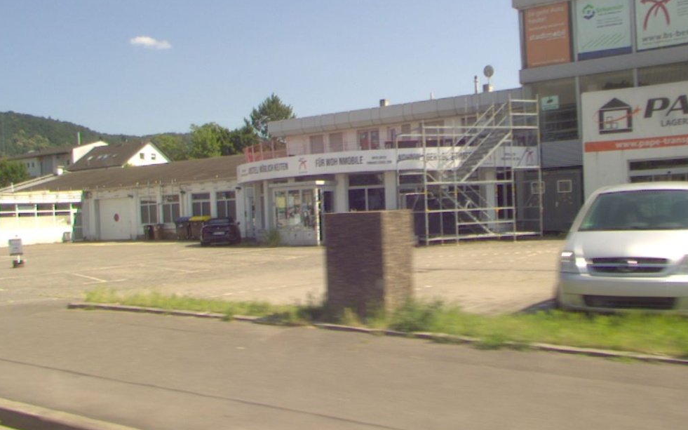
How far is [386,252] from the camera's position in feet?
24.4

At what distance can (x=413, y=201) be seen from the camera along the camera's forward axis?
28065mm

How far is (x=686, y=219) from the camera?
29.4 ft

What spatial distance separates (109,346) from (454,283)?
7.74 m

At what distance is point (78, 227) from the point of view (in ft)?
169

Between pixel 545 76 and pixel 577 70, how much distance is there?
1.42 metres

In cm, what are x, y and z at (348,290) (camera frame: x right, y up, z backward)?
(6, -82, -767)

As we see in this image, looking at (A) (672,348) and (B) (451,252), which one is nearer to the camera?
(A) (672,348)

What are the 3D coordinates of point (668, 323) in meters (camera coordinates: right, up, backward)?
(3.00, -0.97, -6.31)

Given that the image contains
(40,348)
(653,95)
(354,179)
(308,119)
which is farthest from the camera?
(308,119)

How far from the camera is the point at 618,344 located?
5.96 meters

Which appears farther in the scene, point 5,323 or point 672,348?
point 5,323

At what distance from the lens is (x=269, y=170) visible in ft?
104

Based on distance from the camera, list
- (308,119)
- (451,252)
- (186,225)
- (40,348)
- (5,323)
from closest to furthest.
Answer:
(40,348), (5,323), (451,252), (308,119), (186,225)

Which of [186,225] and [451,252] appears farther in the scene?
[186,225]

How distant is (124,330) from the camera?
7.81 metres

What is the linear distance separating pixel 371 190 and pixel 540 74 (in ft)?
30.0

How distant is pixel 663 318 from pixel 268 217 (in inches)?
1098

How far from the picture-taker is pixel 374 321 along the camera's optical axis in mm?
7450

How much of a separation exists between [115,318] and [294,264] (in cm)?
1193

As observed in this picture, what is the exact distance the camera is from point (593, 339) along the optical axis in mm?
6198

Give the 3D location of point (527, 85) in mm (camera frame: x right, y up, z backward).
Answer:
(8363, 5703, -31277)

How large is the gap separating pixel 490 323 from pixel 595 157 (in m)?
23.3
